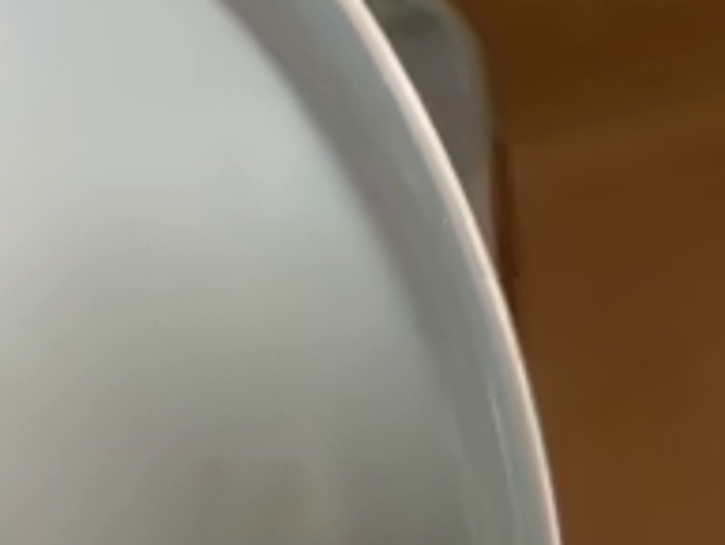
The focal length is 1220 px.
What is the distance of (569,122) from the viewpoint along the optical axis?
2.050ft

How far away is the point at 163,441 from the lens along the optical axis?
0.129 m

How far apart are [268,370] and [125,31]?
3.7cm

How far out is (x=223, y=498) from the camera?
125 mm

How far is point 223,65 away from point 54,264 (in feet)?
0.095

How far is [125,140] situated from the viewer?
0.423 feet

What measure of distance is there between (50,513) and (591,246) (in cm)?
51.5

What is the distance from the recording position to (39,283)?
135 mm

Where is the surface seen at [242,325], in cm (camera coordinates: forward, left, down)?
(12.4, 1.1, 0.5)

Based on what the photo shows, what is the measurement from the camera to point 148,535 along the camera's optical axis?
130 millimetres

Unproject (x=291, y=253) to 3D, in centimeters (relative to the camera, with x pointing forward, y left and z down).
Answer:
(12.1, 0.6, -0.2)

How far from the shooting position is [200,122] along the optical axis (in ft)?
0.409

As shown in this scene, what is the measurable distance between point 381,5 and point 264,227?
0.366 m

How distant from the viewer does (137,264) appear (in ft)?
0.425

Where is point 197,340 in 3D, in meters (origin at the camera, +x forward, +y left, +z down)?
(0.127, 0.016, 0.006)

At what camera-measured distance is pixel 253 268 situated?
12.3 cm
